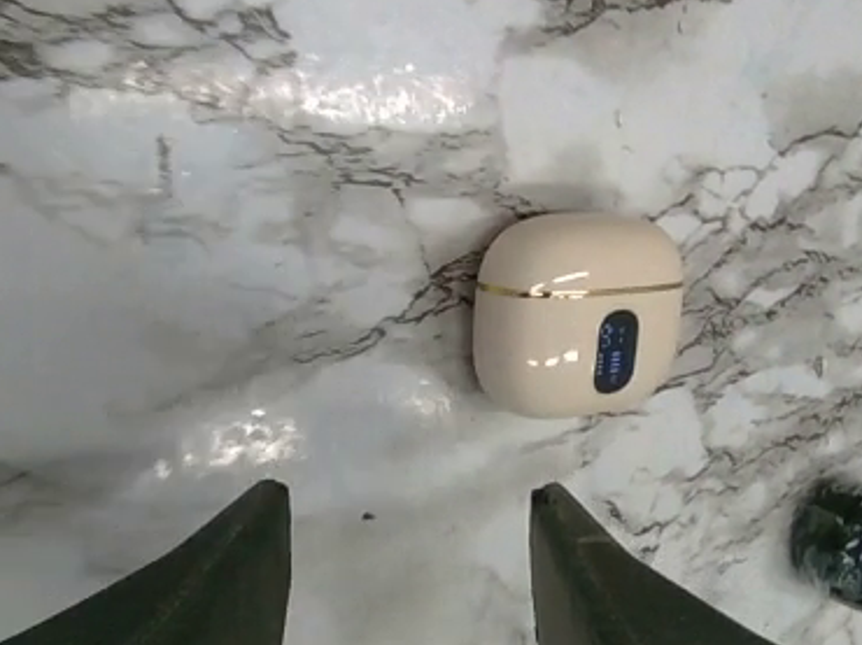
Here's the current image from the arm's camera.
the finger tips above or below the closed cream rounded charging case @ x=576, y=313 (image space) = below
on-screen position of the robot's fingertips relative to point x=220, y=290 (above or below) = below
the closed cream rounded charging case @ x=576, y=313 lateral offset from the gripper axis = 3.3 centimetres to the right
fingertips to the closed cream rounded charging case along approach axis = 5.2 centimetres
